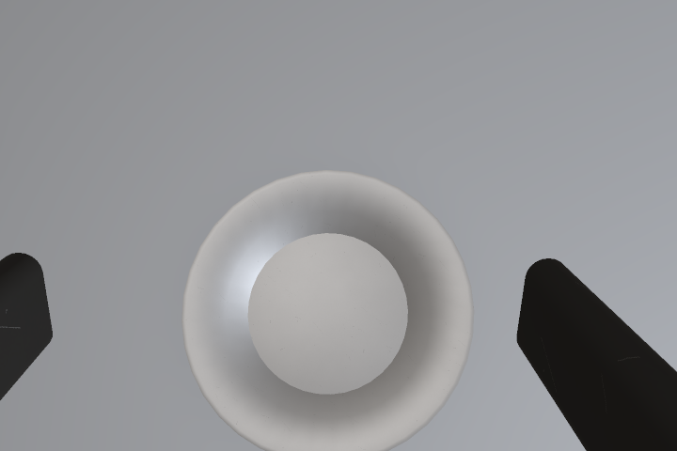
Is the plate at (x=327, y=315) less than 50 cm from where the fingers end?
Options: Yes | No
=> Yes
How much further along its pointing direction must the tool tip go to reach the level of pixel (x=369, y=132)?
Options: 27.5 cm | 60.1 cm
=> 27.5 cm
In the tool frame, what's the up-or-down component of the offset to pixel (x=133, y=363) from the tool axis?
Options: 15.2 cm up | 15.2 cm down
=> 15.2 cm down
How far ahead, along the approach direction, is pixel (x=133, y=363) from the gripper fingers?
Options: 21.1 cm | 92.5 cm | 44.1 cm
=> 21.1 cm
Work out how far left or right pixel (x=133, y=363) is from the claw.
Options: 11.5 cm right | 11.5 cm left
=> 11.5 cm left
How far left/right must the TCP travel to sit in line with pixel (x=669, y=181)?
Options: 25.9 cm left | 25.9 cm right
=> 25.9 cm right
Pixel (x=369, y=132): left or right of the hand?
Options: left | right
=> right
